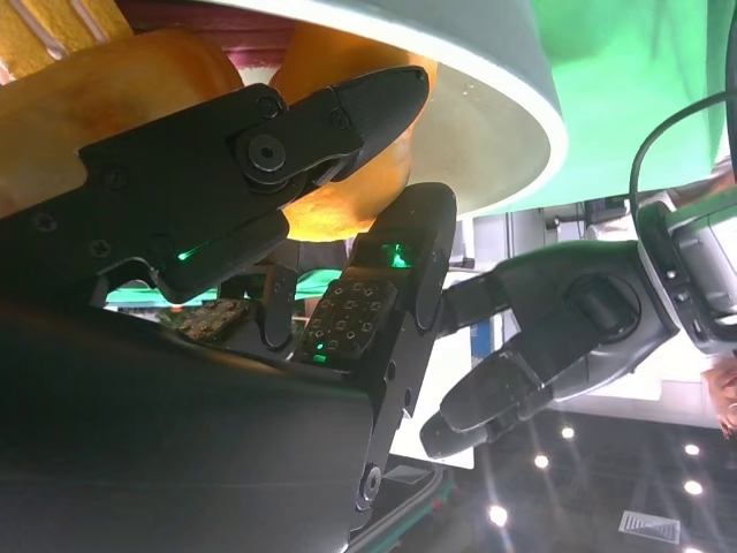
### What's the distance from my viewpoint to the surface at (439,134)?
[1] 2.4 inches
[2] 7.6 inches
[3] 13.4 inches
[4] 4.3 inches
[2] 7.6 inches

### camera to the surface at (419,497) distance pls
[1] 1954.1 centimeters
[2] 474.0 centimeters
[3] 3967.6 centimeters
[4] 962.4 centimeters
[2] 474.0 centimeters

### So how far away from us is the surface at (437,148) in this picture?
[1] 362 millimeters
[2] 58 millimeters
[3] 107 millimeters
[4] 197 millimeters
[4] 197 millimeters

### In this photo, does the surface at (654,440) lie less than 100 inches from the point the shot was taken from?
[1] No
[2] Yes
[1] No

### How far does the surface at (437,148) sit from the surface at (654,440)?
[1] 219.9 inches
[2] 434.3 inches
[1] 219.9 inches

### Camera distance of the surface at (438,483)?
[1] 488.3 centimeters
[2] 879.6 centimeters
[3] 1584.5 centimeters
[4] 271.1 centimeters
[1] 488.3 centimeters

